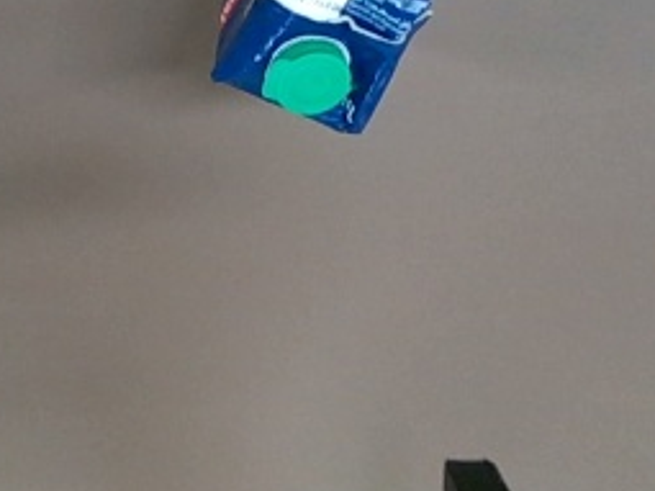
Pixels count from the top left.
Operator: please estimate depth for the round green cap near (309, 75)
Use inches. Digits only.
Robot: 15.1
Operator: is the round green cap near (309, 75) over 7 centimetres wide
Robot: no
